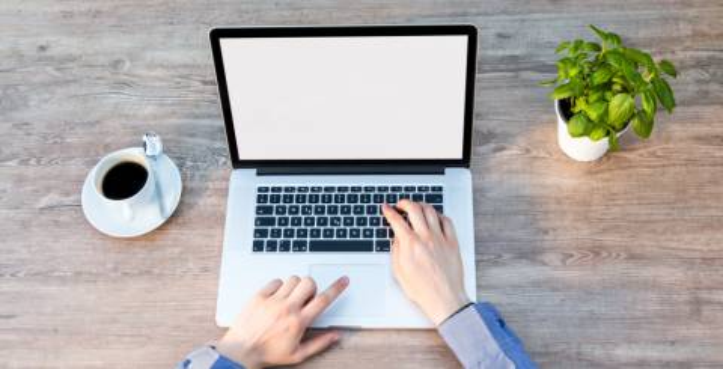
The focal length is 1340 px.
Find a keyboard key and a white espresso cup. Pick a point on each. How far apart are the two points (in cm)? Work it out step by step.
Keyboard key: pixel (341, 246), depth ~ 189.6 cm
White espresso cup: pixel (133, 199), depth ~ 187.6 cm
Difference in the image plane ~ 29.8 cm
Depth difference = 189.6 - 187.6 = 2.0 cm
Straight-line distance = sqrt(difference in the image plane**2 + depth difference**2) = sqrt(29.8**2 + 2.0**2) = 29.9 cm
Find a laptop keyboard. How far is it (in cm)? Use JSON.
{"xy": [330, 217], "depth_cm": 191.3}
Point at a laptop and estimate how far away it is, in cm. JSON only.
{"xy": [342, 157], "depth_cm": 192.9}
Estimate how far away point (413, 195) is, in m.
1.926
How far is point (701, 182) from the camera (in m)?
1.929
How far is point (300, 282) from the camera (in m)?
1.854
